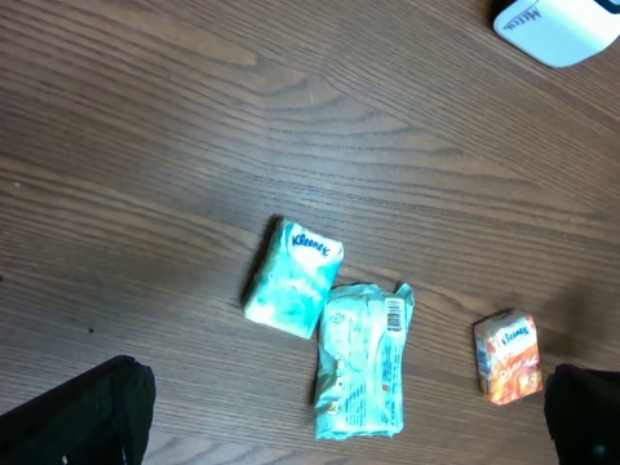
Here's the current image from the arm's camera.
- viewer distance to the barcode near <393, 304>: 33.0 cm
- lateral correction for the barcode near <393, 304>: right
